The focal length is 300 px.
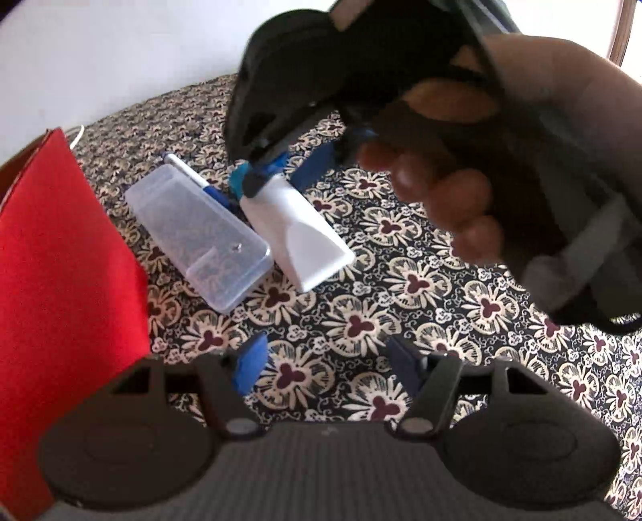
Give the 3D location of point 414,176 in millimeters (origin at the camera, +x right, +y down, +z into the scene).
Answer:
(28, -31, 95)

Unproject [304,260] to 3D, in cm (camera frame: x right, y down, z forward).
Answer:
(-1.6, -0.4, 17.6)

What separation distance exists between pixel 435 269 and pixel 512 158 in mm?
130

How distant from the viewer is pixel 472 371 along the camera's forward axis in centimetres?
8.6

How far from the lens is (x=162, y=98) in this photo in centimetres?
39.0

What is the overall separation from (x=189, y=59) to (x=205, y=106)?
160 mm

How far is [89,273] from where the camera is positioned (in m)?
0.108

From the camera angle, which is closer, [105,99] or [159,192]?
[159,192]

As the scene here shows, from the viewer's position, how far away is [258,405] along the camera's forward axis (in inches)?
5.60

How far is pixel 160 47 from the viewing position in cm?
34.4

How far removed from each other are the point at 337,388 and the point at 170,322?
11.1 cm

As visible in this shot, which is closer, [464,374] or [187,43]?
[464,374]

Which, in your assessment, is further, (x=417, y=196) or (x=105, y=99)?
(x=105, y=99)

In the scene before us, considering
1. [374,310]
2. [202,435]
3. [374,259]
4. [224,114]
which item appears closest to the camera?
[202,435]

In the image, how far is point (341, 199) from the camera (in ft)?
0.757

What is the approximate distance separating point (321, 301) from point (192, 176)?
0.162m

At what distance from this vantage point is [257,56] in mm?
82

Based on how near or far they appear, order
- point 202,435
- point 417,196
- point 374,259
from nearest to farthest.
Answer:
point 202,435 < point 417,196 < point 374,259

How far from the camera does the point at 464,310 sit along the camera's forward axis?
0.175 metres

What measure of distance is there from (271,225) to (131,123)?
36.7 centimetres

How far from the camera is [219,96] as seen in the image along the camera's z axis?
36.7 cm

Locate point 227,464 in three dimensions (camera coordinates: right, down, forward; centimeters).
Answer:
(-2.0, 3.9, 4.7)

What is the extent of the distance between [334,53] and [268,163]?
0.300 ft
